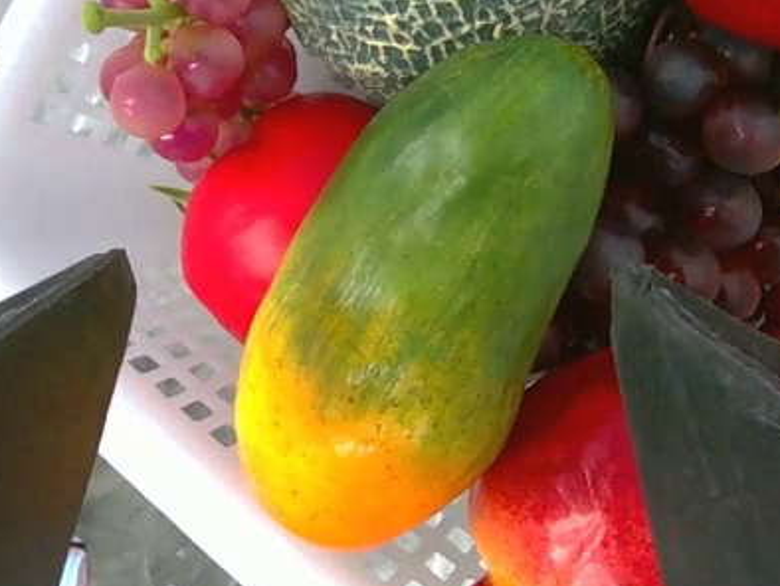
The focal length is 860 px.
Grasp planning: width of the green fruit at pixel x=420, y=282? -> roughly 5.4 cm
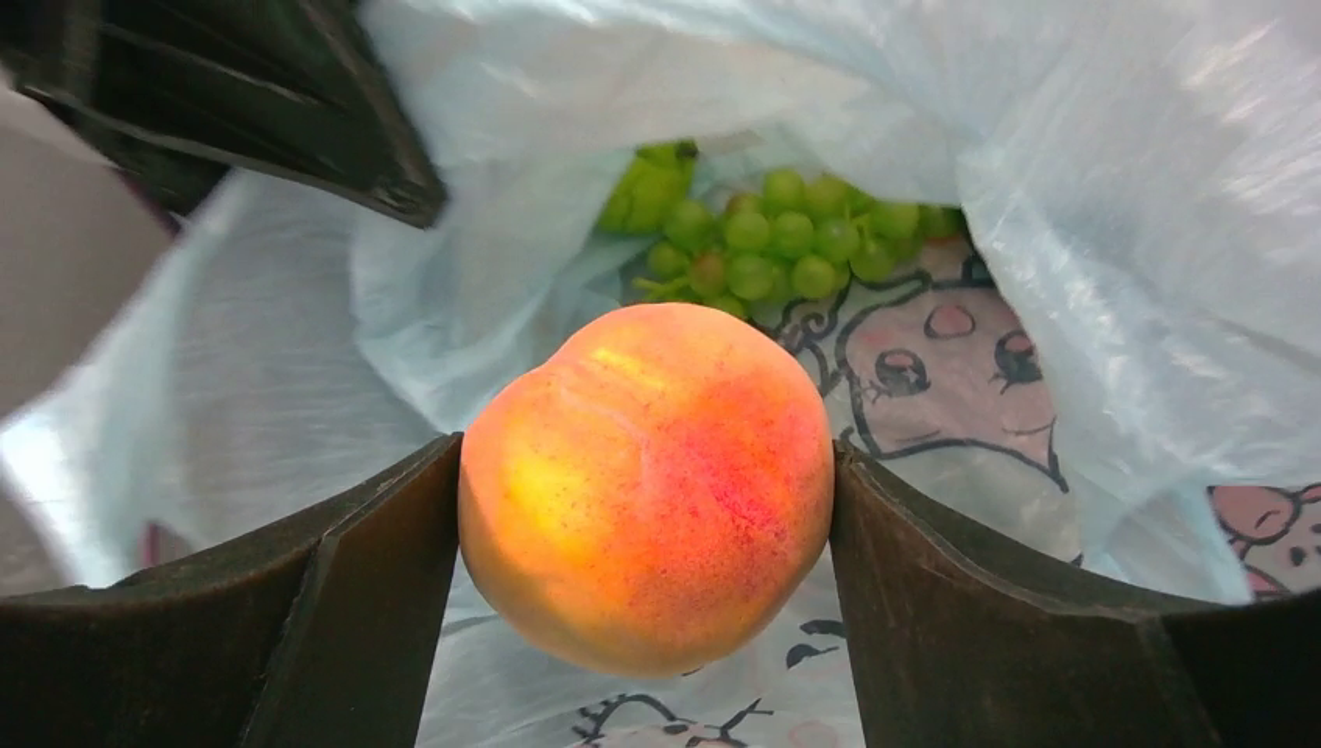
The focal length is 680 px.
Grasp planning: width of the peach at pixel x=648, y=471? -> roughly 7.2 cm
